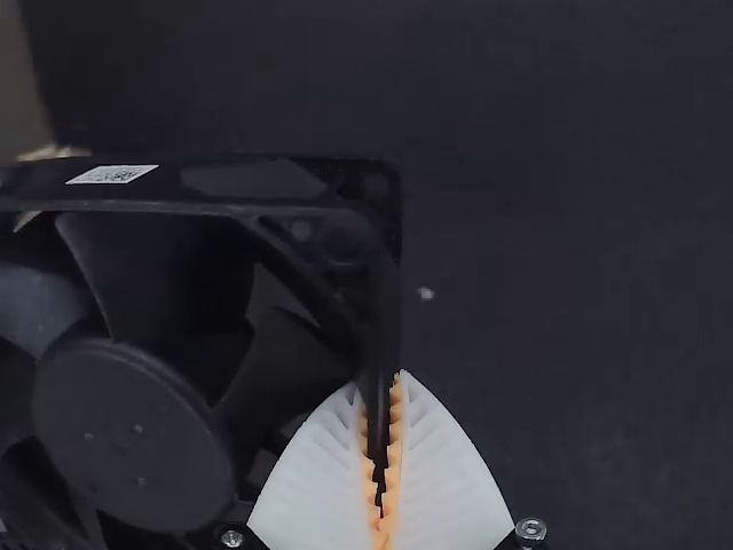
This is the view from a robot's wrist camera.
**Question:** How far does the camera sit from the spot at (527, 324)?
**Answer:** approx. 11.8 in

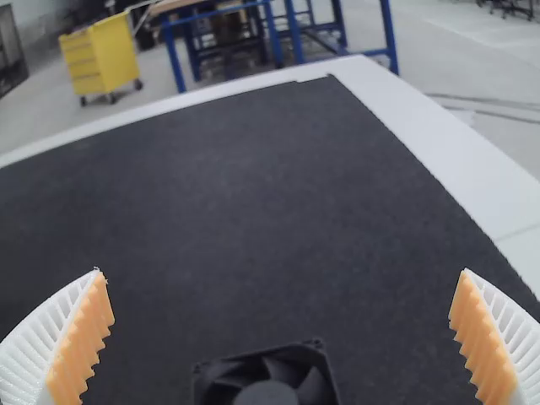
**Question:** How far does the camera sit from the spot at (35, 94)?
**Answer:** approx. 191.6 in

